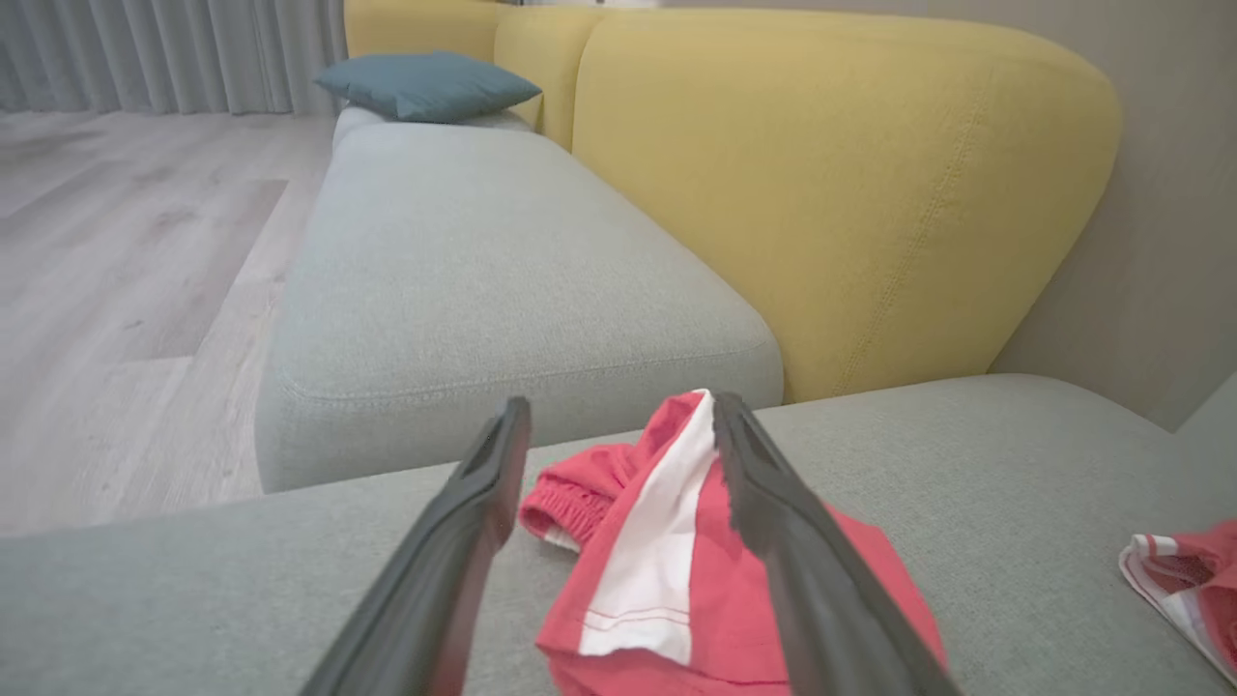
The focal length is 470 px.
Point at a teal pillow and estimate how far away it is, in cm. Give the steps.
Pixel: (425, 84)
Edges: (316, 82), (541, 91)
Span in pixels = sqrt((541 - 316)**2 + (91 - 82)**2) = 225 px
Real span ~ 65.1 cm
Depth = focal length * real span / span in pixels = 470 * 65.1 / 225 = 136.0 cm
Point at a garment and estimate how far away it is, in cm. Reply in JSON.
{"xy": [676, 570], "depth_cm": 19.3}
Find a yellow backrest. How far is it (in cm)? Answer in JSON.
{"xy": [822, 192], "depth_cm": 54.5}
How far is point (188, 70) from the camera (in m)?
2.418
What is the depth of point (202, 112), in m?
2.521
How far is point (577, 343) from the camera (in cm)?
47.2
